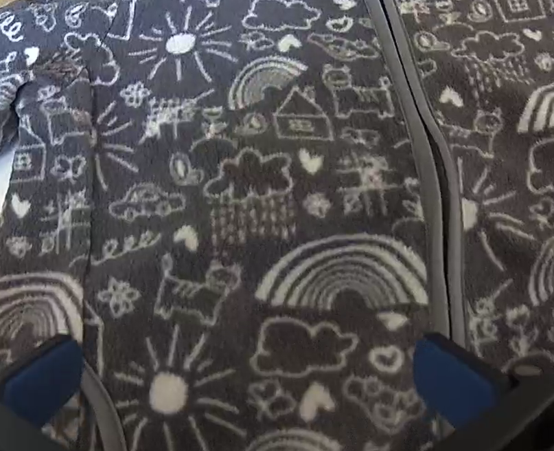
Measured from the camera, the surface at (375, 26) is 24.9cm away.
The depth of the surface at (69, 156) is 22.3cm.
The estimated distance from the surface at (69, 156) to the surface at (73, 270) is 5.6cm.
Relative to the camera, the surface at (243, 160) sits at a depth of 21.8cm.
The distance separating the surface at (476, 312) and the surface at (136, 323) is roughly 13.5cm.
